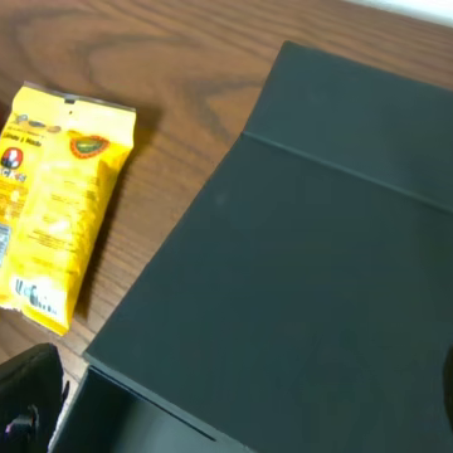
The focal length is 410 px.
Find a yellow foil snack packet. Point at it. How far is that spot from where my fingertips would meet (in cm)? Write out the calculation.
Where the fingertips would meet: at (245, 374), depth ≈ 9.5 cm
Yellow foil snack packet: at (64, 146), depth ≈ 29.8 cm
Forward = object depth - fingertip depth = 29.8 - 9.5 = 20.3 cm
Right of the fingertips ≈ -13.3 cm
Down from the fingertips ≈ -9.2 cm
Straight-line distance = √(forward² + right² + down²) = √(20.3² + (-13.3)² + (-9.2)²) = 26.0 cm
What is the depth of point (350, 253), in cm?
24.1
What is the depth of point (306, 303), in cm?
22.3
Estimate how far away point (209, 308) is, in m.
0.222
